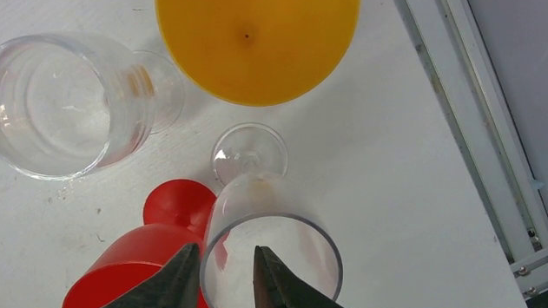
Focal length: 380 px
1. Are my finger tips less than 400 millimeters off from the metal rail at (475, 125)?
Yep
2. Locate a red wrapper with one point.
There isn't a red wrapper in this view.
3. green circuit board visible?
Nope
